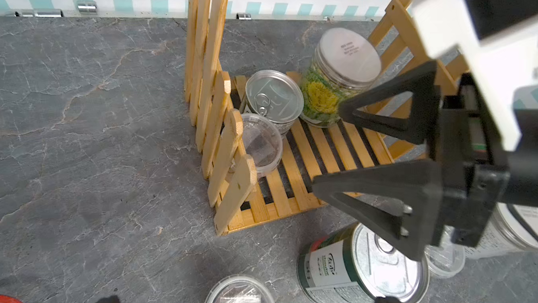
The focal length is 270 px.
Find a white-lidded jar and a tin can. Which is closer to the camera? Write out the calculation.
White-lidded jar: pixel (505, 237), depth ~ 31.3 cm
Tin can: pixel (351, 269), depth ~ 22.6 cm
Depths: 22.6 < 31.3
Answer: tin can
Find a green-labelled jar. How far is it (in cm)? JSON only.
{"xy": [343, 70], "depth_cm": 31.8}
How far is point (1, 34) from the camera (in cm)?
36.7
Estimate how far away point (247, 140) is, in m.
0.290
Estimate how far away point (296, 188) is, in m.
0.352
